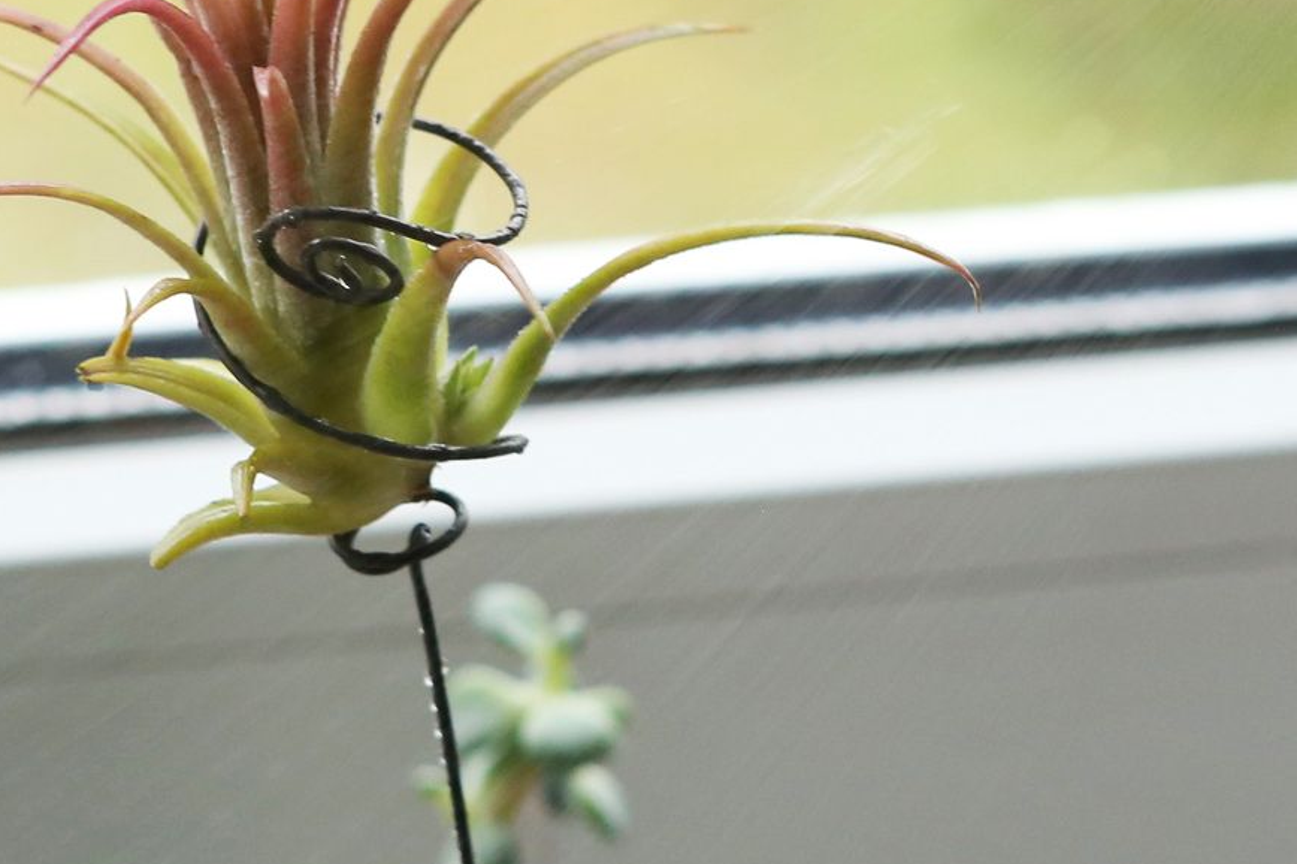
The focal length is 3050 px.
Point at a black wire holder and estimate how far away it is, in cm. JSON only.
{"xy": [365, 289], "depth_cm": 28.9}
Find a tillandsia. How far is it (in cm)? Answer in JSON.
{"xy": [316, 114], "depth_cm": 29.3}
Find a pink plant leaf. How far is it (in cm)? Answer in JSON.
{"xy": [38, 29], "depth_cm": 29.6}
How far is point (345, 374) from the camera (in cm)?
29.2
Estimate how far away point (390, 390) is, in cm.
29.3
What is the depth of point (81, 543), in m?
0.419
